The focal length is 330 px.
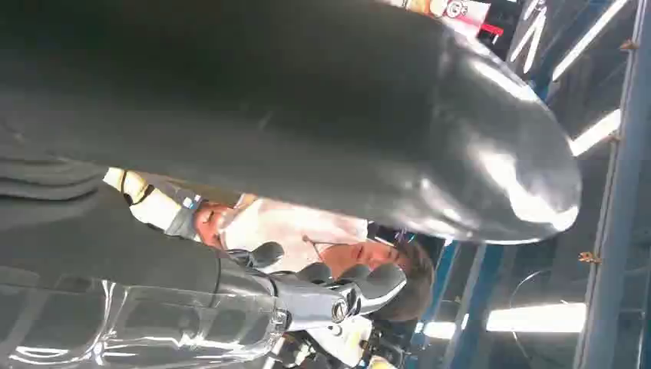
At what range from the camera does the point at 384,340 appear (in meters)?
2.051

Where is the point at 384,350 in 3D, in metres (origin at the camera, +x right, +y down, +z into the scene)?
(0.355, 1.003, 2.030)

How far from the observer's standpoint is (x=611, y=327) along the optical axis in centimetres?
195.7

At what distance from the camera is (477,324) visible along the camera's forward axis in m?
3.780

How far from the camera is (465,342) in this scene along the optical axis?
3713mm

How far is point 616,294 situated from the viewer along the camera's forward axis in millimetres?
2022

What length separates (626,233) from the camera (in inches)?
84.74

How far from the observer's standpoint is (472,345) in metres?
3.703

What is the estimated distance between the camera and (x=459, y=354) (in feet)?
12.048

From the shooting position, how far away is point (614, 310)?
1989 mm
